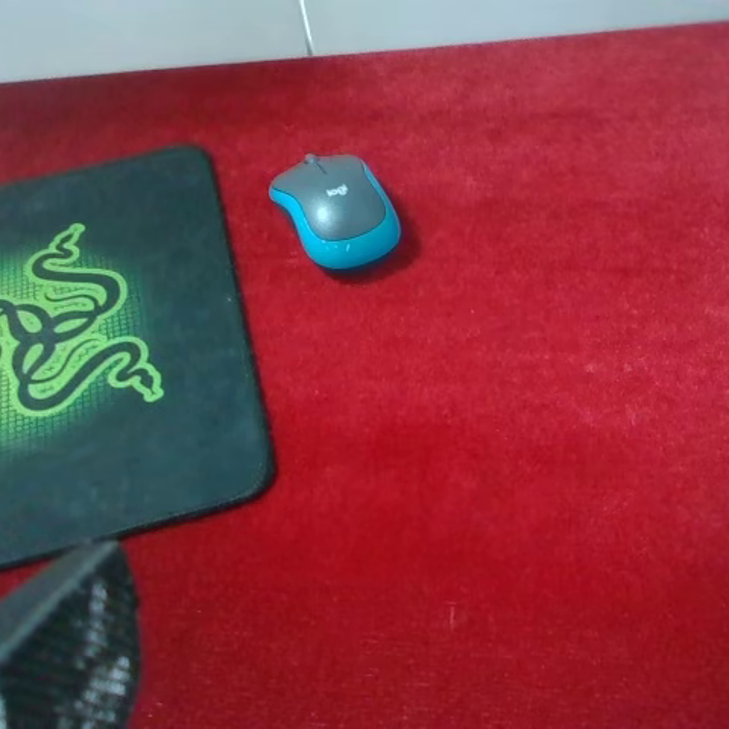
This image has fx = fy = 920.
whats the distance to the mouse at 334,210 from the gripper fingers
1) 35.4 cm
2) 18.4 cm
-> 1
